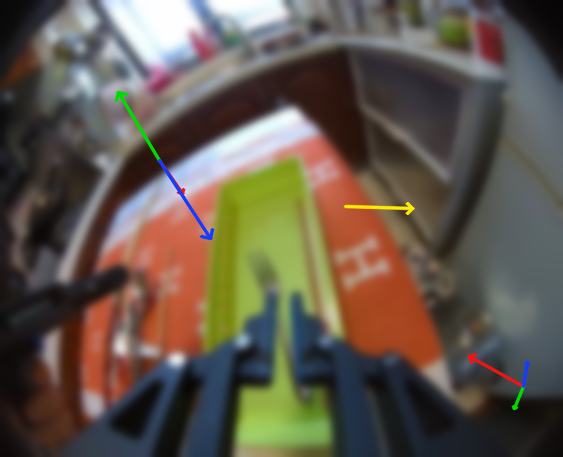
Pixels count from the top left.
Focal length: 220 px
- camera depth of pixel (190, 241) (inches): 13
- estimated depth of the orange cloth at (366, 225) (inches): 9
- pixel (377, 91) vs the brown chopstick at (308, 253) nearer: brown chopstick at (308, 253)
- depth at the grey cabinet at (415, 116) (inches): 18
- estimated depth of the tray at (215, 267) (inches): 8
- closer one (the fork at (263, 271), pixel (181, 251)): fork at (263, 271)
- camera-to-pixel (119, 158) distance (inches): 28
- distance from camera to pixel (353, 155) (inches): 40
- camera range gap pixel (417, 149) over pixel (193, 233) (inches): 7
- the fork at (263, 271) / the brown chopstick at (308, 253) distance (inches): 2
